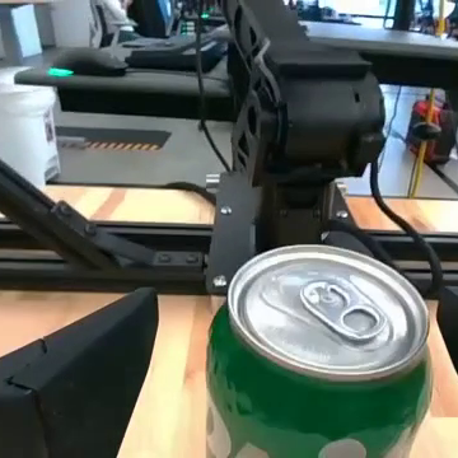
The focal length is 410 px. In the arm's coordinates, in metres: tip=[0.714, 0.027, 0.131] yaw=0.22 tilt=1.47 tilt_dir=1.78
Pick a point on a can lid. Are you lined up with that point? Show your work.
Can lid: at (331, 312)
Spot straight below the gripper: (302, 306)
Offset right in the picture ≈ 0.008 m
Offset up in the picture ≈ -0.001 m
Picture right, in the arm's axes = (cos(yaw), sin(yaw)) = (cos(0.22), sin(0.22)) = (0.976, 0.218)
Picture up, in the arm's axes = (-sin(yaw), cos(yaw)) = (-0.218, 0.976)
Move = offset right × picture right + offset up × picture up = 0.008 × (0.976, 0.218) + (-0.001) × (-0.218, 0.976) = (0.008, 0.001) m
New position = tip + move = (0.714, 0.027) + (0.008, 0.001) = (0.722, 0.028) m
Length of the move = √(0.008² + 0.001²) = 0.008 m
Lined up (within 0.02 m)? 0.008 < 0.02, so yes
